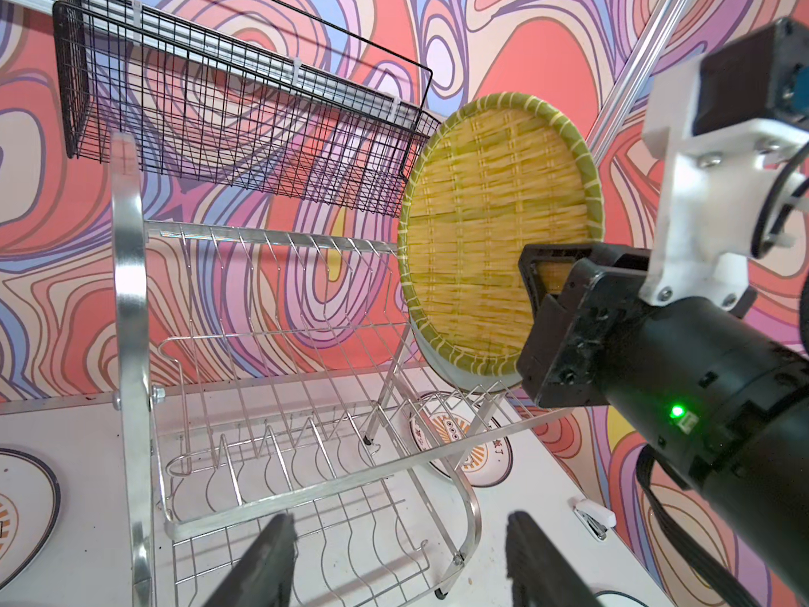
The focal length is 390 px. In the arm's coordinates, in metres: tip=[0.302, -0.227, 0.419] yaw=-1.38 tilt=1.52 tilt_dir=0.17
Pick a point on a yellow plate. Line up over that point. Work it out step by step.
Yellow plate: pixel (490, 219)
Where the gripper would land: below the image
Error right in the image: about 0.061 m
Error up in the image: about 0.219 m
Image right, in the arm's axes = (cos(yaw), sin(yaw)) = (cos(-1.38), sin(-1.38)) = (0.190, -0.982)
Image up, in the arm's axes = (-sin(yaw), cos(yaw)) = (0.982, 0.190)
Move = error right * image right + error up * image up = 0.061 * (0.190, -0.982) + 0.219 * (0.982, 0.190) = (0.227, -0.018) m
New position = tip + move = (0.302, -0.227) + (0.227, -0.018) = (0.529, -0.245) m
Length of the move = sqrt(0.227^2 + (-0.018)^2) = 0.228 m
Lined up before the move (within 0.02 m)? 0.228 >= 0.02, so no
